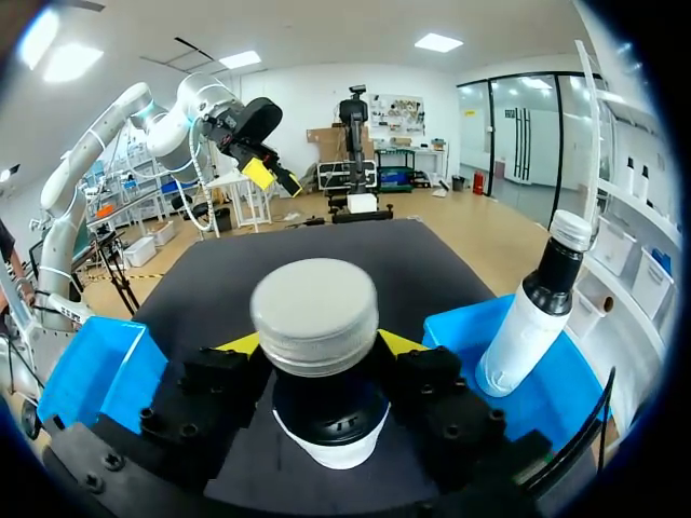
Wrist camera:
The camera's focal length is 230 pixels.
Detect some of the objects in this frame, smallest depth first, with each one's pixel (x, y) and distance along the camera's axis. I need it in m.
1. white storage bin: [143, 250]; 2.057 m
2. white storage bin: [165, 233]; 2.543 m
3. black trash can: [222, 215]; 2.543 m
4. red fire extinguisher: [478, 177]; 3.496 m
5. cardboard box: [330, 142]; 3.524 m
6. black trash can: [458, 182]; 3.690 m
7. white pegboard: [400, 114]; 3.701 m

